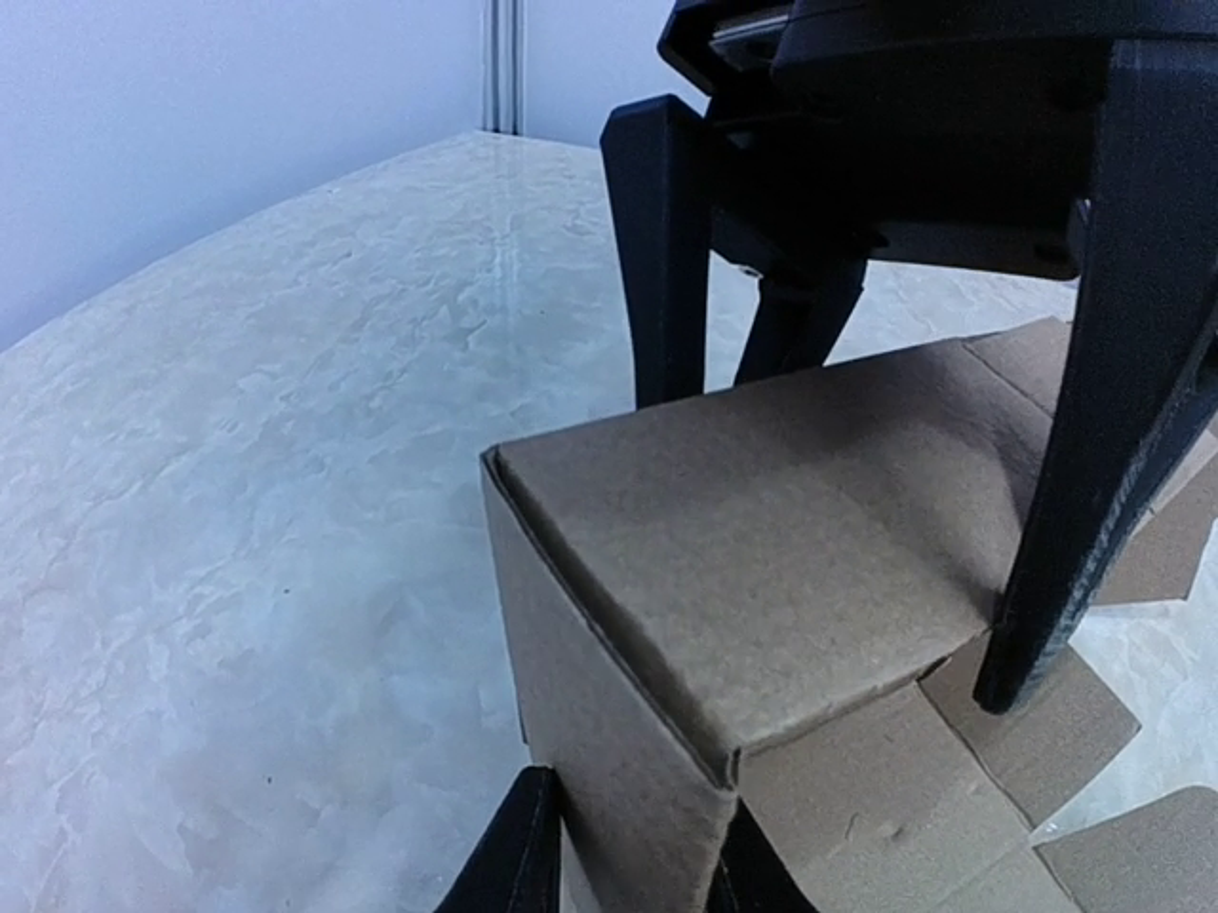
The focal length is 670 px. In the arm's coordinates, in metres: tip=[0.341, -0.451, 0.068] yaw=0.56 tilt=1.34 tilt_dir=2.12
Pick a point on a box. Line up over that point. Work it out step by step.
Box: at (602, 704)
Going straight down, the gripper lands at: (619, 790)
Error right in the image ≈ -0.003 m
Error up in the image ≈ -0.001 m
Image right, in the arm's axes = (cos(yaw), sin(yaw)) = (cos(0.56), sin(0.56)) = (0.847, 0.531)
Image up, in the arm's axes = (-sin(yaw), cos(yaw)) = (-0.531, 0.847)
Move = error right · image right + error up · image up = -0.003 · (0.847, 0.531) + (-0.001) · (-0.531, 0.847) = (-0.002, -0.002) m
Target = tip + move = (0.341, -0.451) + (-0.002, -0.002) = (0.339, -0.453) m
Distance to move = √((-0.002)² + (-0.002)²) = 0.003 m
Already lined up (within 0.02 m)? 0.003 < 0.02, so yes
